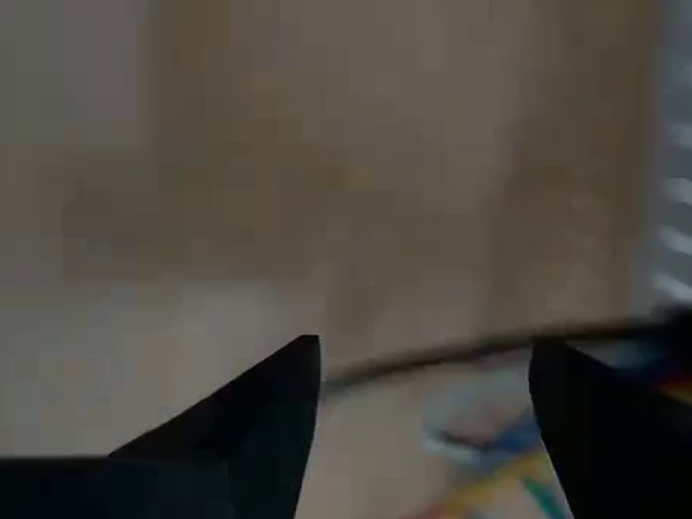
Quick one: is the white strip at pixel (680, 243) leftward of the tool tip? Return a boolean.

false

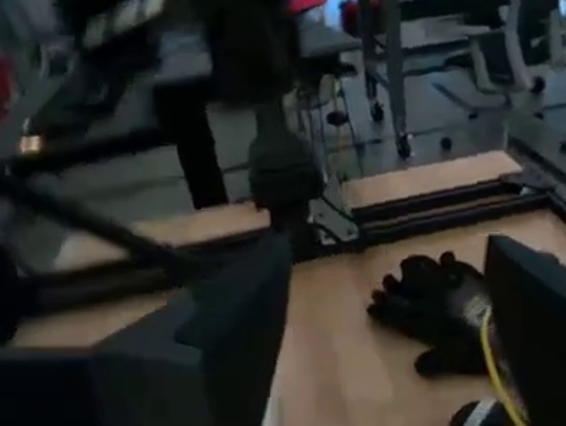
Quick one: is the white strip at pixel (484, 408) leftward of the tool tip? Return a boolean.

false

